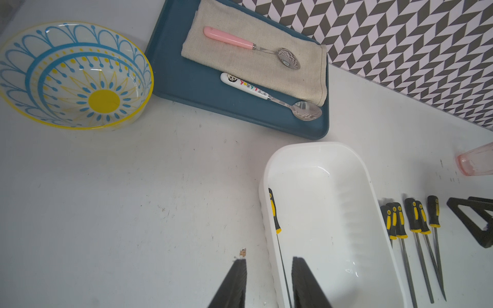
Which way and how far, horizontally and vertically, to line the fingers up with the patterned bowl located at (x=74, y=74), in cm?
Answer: Left 23.9 centimeters, up 8.2 centimeters
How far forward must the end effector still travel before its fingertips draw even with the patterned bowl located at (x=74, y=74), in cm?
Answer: 18.8 centimeters
